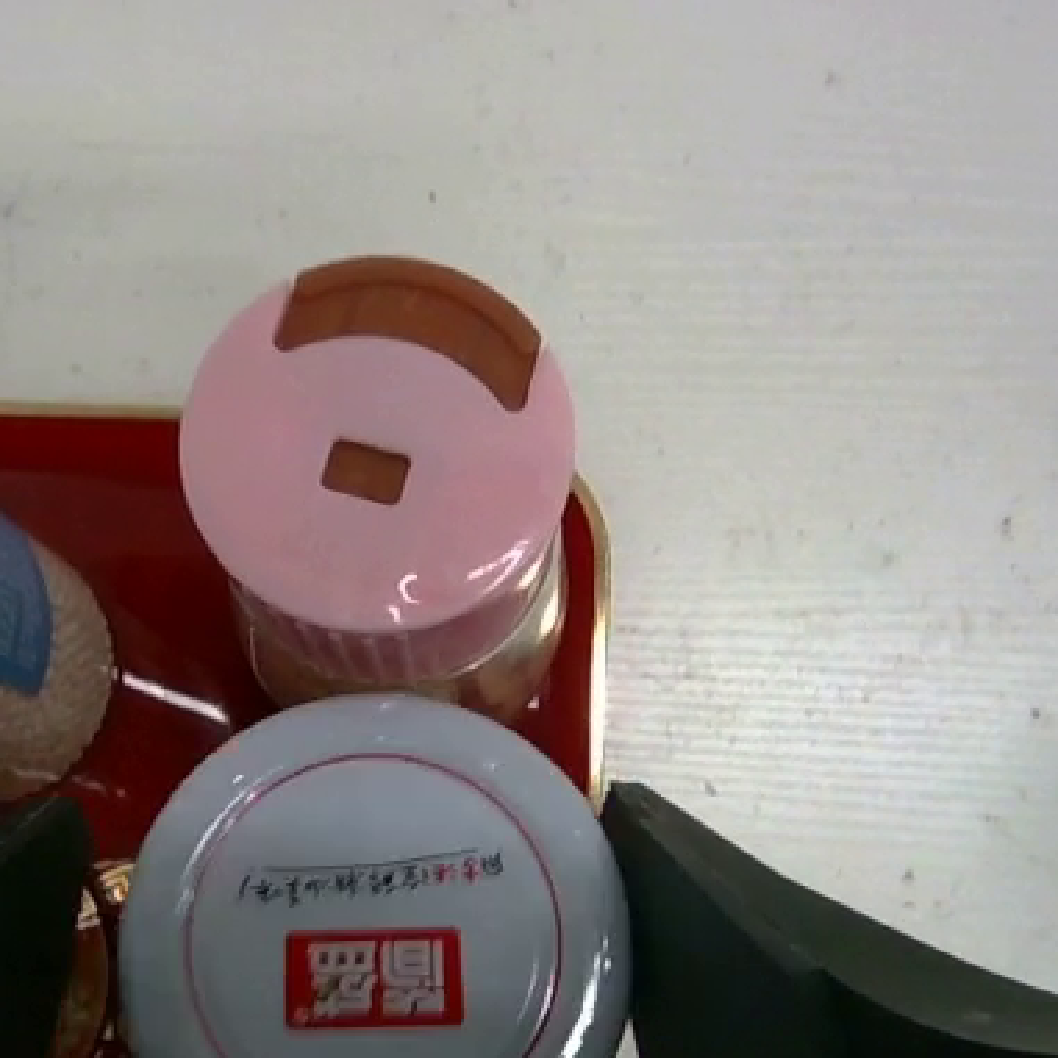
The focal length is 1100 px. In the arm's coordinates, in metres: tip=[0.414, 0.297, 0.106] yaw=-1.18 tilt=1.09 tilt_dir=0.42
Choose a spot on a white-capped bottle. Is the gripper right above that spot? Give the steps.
White-capped bottle: pixel (373, 956)
Going straight down, the gripper lands at: (340, 815)
Offset right in the image ≈ 0.006 m
Offset up in the image ≈ -0.018 m
Image right, in the arm's axes = (cos(yaw), sin(yaw)) = (cos(-1.18), sin(-1.18)) = (0.381, -0.925)
Image up, in the arm's axes = (-sin(yaw), cos(yaw)) = (0.925, 0.381)
Move = offset right × image right + offset up × image up = 0.006 × (0.381, -0.925) + (-0.018) × (0.925, 0.381) = (-0.014, -0.012) m
Goal = tip + move = (0.414, 0.297) + (-0.014, -0.012) = (0.400, 0.285) m
Distance to move = √((-0.014)² + (-0.012)²) = 0.018 m
Lined up (within 0.02 m)? 0.018 < 0.02, so yes
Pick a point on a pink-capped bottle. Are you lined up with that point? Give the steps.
Pink-capped bottle: pixel (373, 456)
Going straight down, the gripper lands at: (340, 815)
Offset right in the image ≈ 0.008 m
Offset up in the image ≈ 0.038 m
Image right, in the arm's axes = (cos(yaw), sin(yaw)) = (cos(-1.18), sin(-1.18)) = (0.381, -0.925)
Image up, in the arm's axes = (-sin(yaw), cos(yaw)) = (0.925, 0.381)
Move = offset right × image right + offset up × image up = 0.008 × (0.381, -0.925) + 0.038 × (0.925, 0.381) = (0.038, 0.007) m
Goal = tip + move = (0.414, 0.297) + (0.038, 0.007) = (0.452, 0.304) m
Distance to move = √(0.038² + 0.007²) = 0.039 m
Lined up (within 0.02 m)? 0.039 ≥ 0.02, so no
